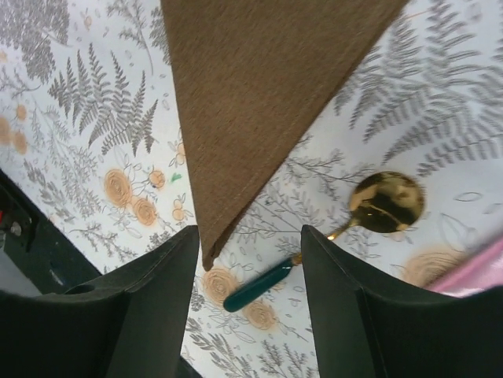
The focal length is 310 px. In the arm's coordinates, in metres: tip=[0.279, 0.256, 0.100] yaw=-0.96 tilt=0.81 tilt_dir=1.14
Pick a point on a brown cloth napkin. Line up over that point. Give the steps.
Brown cloth napkin: pixel (259, 66)
Going straight down, the gripper lands at: (305, 198)
Error right in the picture: about -0.036 m
Error up in the picture: about 0.093 m
Picture right, in the arm's axes = (cos(yaw), sin(yaw)) = (cos(-0.96), sin(-0.96)) = (0.574, -0.819)
Picture up, in the arm's axes = (-sin(yaw), cos(yaw)) = (0.819, 0.574)
Move = error right * picture right + error up * picture up = -0.036 * (0.574, -0.819) + 0.093 * (0.819, 0.574) = (0.056, 0.083) m
Goal = tip + move = (0.279, 0.256) + (0.056, 0.083) = (0.335, 0.339) m
Distance to move = sqrt(0.056^2 + 0.083^2) = 0.100 m
Lined up already (within 0.02 m)? 0.100 >= 0.02, so no
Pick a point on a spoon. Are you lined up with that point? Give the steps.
Spoon: pixel (387, 202)
Going straight down, the gripper lands at: (305, 198)
Error right in the picture: about 0.057 m
Error up in the picture: about 0.009 m
Picture right, in the arm's axes = (cos(yaw), sin(yaw)) = (cos(-0.96), sin(-0.96)) = (0.574, -0.819)
Picture up, in the arm's axes = (-sin(yaw), cos(yaw)) = (0.819, 0.574)
Move = error right * picture right + error up * picture up = 0.057 * (0.574, -0.819) + 0.009 * (0.819, 0.574) = (0.040, -0.042) m
Goal = tip + move = (0.279, 0.256) + (0.040, -0.042) = (0.319, 0.214) m
Distance to move = sqrt(0.040^2 + (-0.042)^2) = 0.058 m
Lined up (within 0.02 m)? 0.058 >= 0.02, so no
